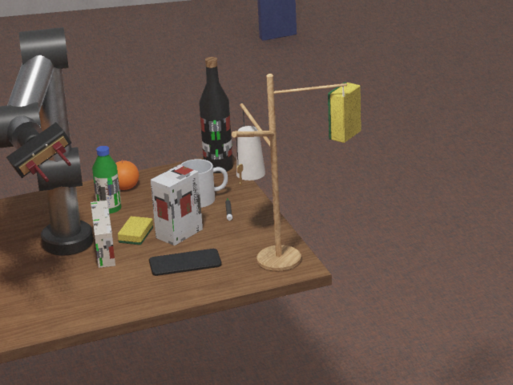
From the camera, how far is the bottle at (216, 120)?
a: 257 centimeters
b: 375 centimeters
Answer: b
From the camera, how far is the box at (176, 204)?
a: 346 centimeters
b: 132 centimeters
c: 213 centimeters
d: 81 centimeters
Answer: a
From the camera, how far is the sponge at (344, 112)?
a: 590 centimeters
b: 322 centimeters
c: 1081 centimeters
Answer: b
